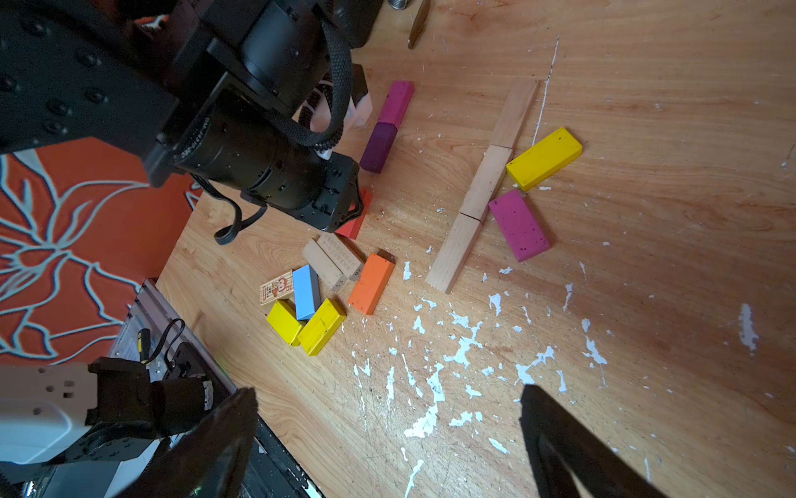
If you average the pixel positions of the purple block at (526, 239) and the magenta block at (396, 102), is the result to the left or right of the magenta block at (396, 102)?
right
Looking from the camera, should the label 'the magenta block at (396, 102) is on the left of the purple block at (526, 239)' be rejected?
no
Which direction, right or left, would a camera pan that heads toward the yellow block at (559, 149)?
right
